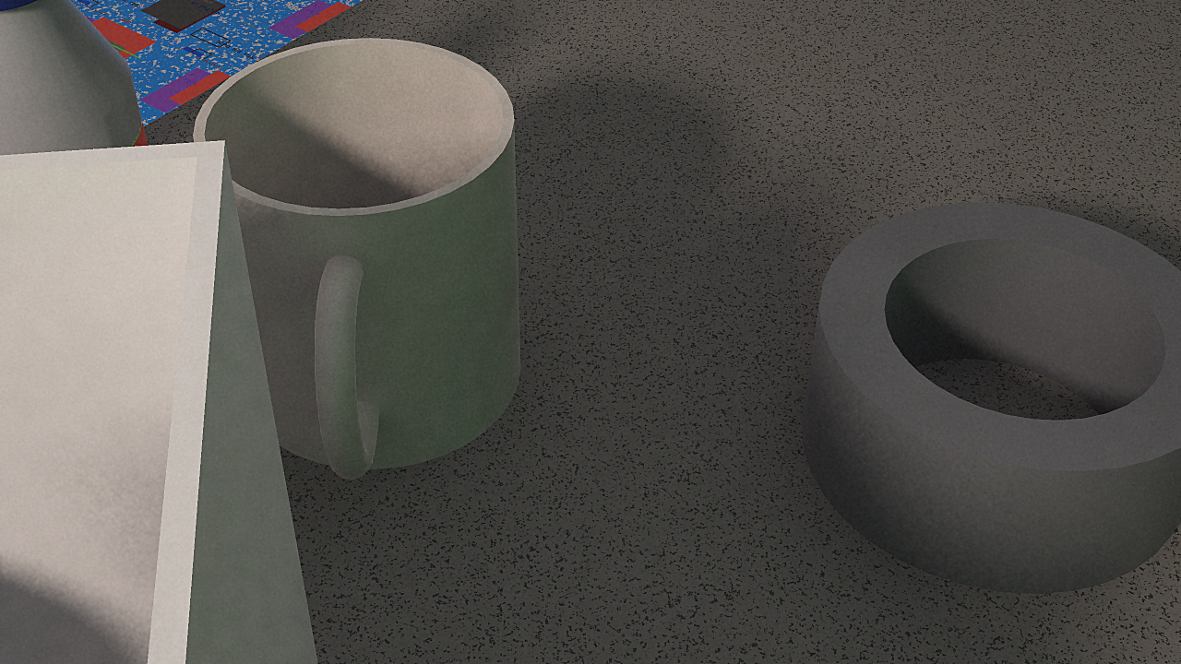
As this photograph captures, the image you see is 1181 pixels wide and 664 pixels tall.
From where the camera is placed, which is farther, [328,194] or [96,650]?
[328,194]

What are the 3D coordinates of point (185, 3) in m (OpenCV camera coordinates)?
(-0.529, -0.430, 1.979)

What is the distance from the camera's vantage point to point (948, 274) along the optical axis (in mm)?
453

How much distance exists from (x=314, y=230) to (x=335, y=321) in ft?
0.09

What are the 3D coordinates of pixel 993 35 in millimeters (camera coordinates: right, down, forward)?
(167, -123, 629)

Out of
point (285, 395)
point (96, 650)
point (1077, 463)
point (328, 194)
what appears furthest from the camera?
point (328, 194)

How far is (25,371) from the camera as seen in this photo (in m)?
0.28

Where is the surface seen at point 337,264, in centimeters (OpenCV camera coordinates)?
(-6.4, -1.7, 38.3)

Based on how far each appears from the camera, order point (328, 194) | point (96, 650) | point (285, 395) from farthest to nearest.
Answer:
point (328, 194) > point (285, 395) > point (96, 650)

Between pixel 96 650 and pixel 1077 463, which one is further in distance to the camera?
pixel 1077 463

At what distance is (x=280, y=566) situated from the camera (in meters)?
0.30

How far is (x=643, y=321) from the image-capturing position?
490mm

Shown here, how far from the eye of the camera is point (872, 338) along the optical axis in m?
0.41

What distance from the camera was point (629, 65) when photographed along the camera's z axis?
0.61 metres

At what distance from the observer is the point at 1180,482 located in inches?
15.68

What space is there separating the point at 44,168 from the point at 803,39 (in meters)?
0.42

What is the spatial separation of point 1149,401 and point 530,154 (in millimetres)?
250

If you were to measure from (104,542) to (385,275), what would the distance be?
10.8 cm

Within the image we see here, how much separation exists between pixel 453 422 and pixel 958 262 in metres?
0.16

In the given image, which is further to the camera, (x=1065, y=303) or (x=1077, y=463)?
(x=1065, y=303)

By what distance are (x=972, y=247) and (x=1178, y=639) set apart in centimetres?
12.4

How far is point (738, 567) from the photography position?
1.358 feet

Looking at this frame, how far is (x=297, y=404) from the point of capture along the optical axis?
428mm
